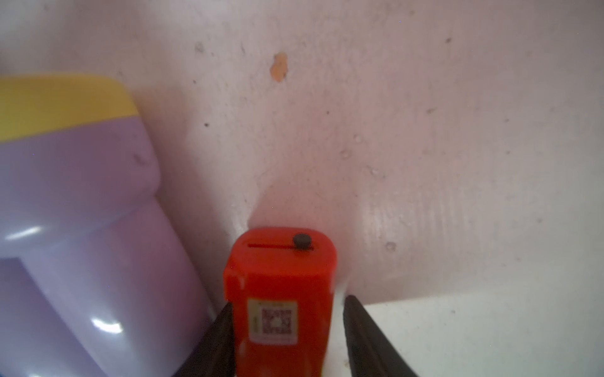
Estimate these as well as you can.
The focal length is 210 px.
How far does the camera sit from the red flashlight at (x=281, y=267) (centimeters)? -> 6.7 centimeters
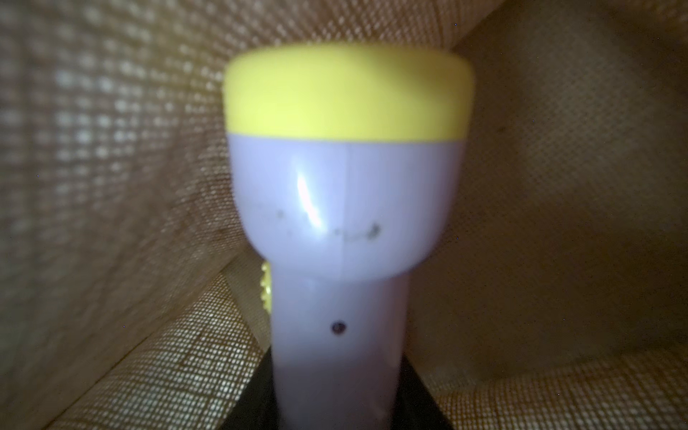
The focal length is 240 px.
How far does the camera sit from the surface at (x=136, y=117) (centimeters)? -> 4.4 centimeters
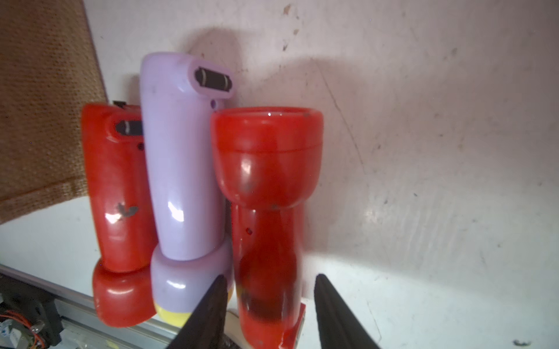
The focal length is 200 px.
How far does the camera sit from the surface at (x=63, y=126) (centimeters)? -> 11.9 centimeters
